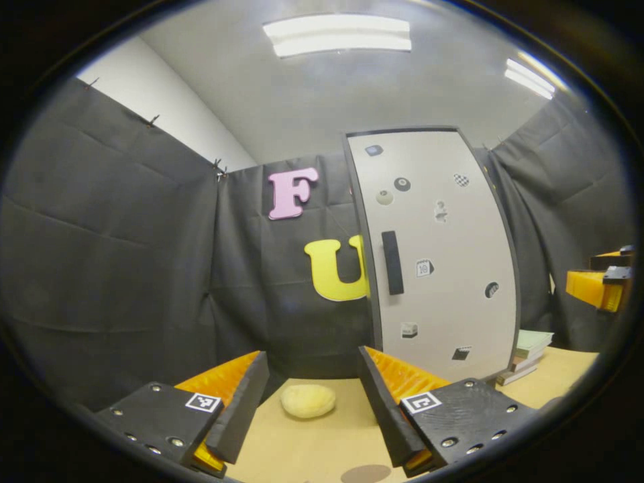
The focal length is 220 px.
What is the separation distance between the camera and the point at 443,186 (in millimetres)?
467

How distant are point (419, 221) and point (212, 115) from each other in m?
2.443

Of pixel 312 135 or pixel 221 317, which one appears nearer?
pixel 221 317

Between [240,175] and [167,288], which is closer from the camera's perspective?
[167,288]

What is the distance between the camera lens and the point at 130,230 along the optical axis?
0.615 meters

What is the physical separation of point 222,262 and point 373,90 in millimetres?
2224

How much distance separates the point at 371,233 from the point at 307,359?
0.702m

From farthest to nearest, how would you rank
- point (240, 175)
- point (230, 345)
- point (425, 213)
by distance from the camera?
point (240, 175)
point (230, 345)
point (425, 213)

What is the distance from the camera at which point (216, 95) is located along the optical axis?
60.29 inches

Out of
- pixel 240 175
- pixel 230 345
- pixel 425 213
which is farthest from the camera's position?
pixel 240 175

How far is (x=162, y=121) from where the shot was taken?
1029mm

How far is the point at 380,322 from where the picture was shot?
0.404m

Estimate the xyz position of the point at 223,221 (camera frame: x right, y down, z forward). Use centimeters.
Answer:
(-53.6, -12.5, 108.3)

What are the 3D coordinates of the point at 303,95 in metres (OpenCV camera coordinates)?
(-0.165, -1.699, 1.715)

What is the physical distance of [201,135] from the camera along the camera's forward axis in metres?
1.546

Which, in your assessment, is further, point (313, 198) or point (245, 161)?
point (245, 161)

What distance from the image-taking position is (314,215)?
40.86 inches

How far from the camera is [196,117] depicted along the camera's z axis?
4.838 ft

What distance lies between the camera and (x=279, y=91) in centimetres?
163.1

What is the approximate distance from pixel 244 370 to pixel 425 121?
2.824 meters

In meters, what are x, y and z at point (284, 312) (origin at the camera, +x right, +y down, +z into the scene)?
(-0.162, 0.349, 0.875)

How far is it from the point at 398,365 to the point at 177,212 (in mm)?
1133

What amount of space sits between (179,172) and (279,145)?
1.863 m
